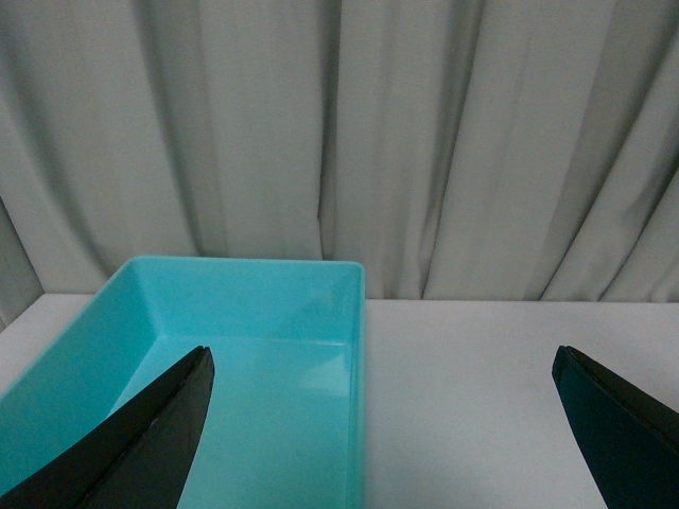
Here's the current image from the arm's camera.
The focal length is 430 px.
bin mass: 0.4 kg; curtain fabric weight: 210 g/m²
> the depth at the point at (643, 379) in millimeters?
437 mm.
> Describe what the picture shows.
An empty turquoise bin sits on a white surface in front of a grey curtain, with two dark gripper fingers in the foreground.
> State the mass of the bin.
The bin has a mass of 0.4 kg.
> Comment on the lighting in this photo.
Soft and fairly even.
> The bin at (255, 349) or the point at (582, 373), farther from camera?
The bin at (255, 349).
> Which one is closer to the lens, the point at (232, 244) or the point at (27, 440), in this image?
The point at (27, 440).
> Is the point at (464, 273) nearer the camera than the point at (649, 51), or is it the reverse?
The point at (649, 51).
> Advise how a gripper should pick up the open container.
Grip it firmly by one of its thin upper walls and lift slowly to keep it level.
